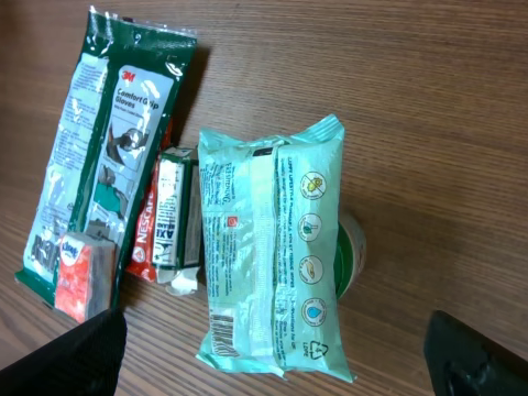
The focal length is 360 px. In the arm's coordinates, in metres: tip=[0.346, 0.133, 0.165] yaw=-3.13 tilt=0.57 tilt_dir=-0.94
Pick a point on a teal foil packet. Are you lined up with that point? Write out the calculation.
Teal foil packet: pixel (270, 176)
Going straight down, the gripper lands at: (331, 277)
Error right in the image ≈ -0.028 m
Error up in the image ≈ 0.047 m
Image right, in the arm's axes = (cos(yaw), sin(yaw)) = (cos(-3.13), sin(-3.13)) = (-1.000, -0.012)
Image up, in the arm's axes = (-sin(yaw), cos(yaw)) = (0.012, -1.000)
Move = error right × image right + error up × image up = -0.028 × (-1.000, -0.012) + 0.047 × (0.012, -1.000) = (0.029, -0.047) m
New position = tip + move = (0.346, 0.133) + (0.029, -0.047) = (0.375, 0.086) m
Distance to move = √(0.029² + (-0.047)²) = 0.055 m
Lined up (within 0.02 m)? 0.055 ≥ 0.02, so no
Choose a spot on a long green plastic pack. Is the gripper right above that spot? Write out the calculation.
Long green plastic pack: pixel (135, 54)
Going straight down, the gripper lands at: (331, 277)
Error right in the image ≈ -0.199 m
Error up in the image ≈ 0.171 m
Image right, in the arm's axes = (cos(yaw), sin(yaw)) = (cos(-3.13), sin(-3.13)) = (-1.000, -0.012)
Image up, in the arm's axes = (-sin(yaw), cos(yaw)) = (0.012, -1.000)
Move = error right × image right + error up × image up = -0.199 × (-1.000, -0.012) + 0.171 × (0.012, -1.000) = (0.201, -0.169) m
New position = tip + move = (0.346, 0.133) + (0.201, -0.169) = (0.547, -0.036) m
Distance to move = √(0.201² + (-0.169)²) = 0.263 m
Lined up (within 0.02 m)? 0.263 ≥ 0.02, so no
